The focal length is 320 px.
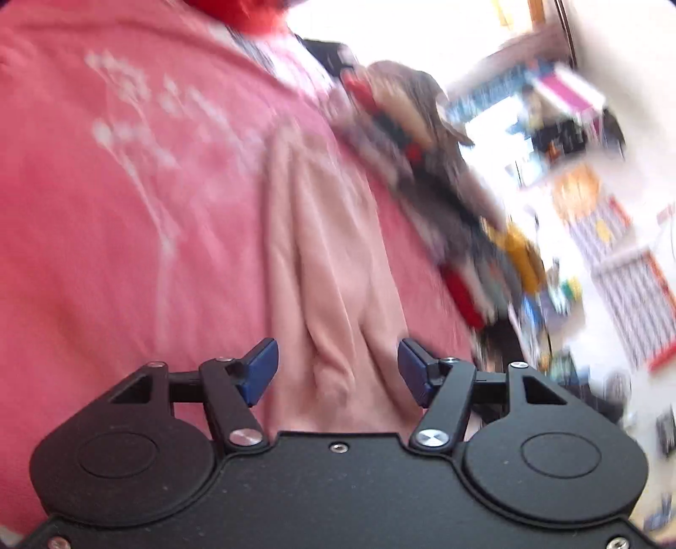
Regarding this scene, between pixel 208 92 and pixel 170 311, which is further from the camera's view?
pixel 208 92

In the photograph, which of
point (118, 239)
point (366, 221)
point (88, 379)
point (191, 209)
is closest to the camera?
point (88, 379)

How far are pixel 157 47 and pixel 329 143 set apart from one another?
0.305 metres

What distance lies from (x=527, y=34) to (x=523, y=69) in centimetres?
31.5

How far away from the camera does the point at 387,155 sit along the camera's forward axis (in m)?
0.590

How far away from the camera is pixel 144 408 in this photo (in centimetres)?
6.1

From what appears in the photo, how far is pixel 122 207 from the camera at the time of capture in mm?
131

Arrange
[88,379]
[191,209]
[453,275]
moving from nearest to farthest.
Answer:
[88,379] → [191,209] → [453,275]

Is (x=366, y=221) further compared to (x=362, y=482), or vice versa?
(x=366, y=221)

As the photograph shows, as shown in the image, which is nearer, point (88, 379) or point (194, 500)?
point (194, 500)

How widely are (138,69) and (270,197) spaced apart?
0.161 meters

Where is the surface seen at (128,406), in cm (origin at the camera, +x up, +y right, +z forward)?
(-3.4, -5.3, 6.1)

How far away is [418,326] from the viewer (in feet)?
1.429

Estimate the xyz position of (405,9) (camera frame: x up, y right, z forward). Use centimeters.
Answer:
(202.0, 50.8, 174.6)

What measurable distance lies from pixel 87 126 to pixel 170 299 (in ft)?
0.378

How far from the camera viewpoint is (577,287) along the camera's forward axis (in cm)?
142.3

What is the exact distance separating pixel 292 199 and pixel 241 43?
1.144ft

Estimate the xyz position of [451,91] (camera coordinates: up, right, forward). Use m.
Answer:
(1.384, 0.855, 2.004)

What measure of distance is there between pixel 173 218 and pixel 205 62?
21.7 centimetres

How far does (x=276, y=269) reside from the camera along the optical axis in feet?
0.720

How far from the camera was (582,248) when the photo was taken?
4.975ft

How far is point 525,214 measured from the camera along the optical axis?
182.0 cm

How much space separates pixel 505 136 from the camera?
1.833 metres
